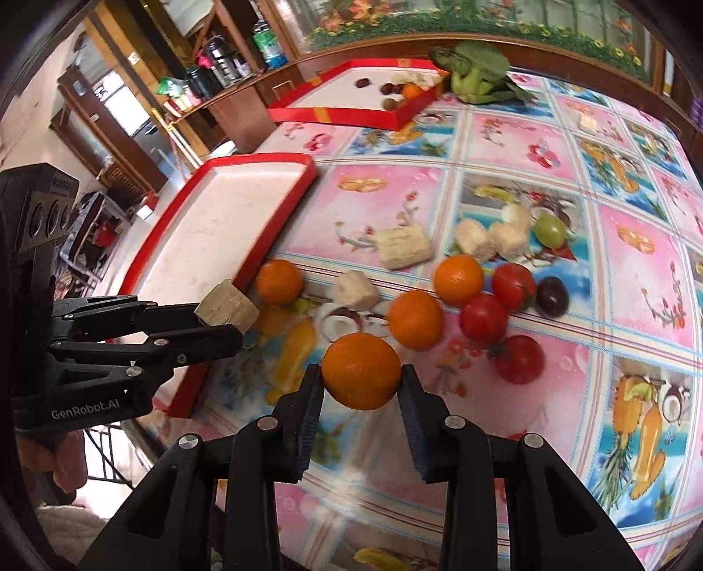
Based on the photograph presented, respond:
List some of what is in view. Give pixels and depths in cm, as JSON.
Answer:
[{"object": "grape", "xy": [549, 229], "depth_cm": 16.0}, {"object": "tablecloth", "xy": [541, 145], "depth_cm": 22.2}, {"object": "plum", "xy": [552, 297], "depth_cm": 13.9}, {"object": "cane chunks", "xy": [402, 249], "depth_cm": 18.4}, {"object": "tomatoes", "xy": [483, 317], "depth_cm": 14.3}, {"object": "oranges", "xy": [458, 280], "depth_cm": 15.5}]

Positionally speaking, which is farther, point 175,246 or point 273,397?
point 175,246

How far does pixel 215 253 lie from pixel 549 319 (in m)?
0.318

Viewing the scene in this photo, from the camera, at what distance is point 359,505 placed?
13.4 centimetres

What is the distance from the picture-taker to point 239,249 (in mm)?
259

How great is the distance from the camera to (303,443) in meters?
0.077

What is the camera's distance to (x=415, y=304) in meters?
0.156

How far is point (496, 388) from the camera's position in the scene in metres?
0.147

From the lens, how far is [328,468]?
15.1 cm

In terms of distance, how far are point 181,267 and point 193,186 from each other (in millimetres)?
141

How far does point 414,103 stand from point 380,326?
0.303 metres

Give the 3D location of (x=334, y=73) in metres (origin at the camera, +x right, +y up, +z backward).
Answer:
(-0.052, 0.491, -0.424)

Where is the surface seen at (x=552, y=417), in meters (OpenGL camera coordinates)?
(0.122, -0.072, -0.126)

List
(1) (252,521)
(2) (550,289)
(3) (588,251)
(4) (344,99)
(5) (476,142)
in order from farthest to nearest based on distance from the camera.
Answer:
(4) (344,99)
(5) (476,142)
(3) (588,251)
(2) (550,289)
(1) (252,521)

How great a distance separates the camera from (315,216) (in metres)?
0.256

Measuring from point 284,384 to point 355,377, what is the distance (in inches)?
4.03

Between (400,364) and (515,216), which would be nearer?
(400,364)

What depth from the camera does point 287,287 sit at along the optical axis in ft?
0.653
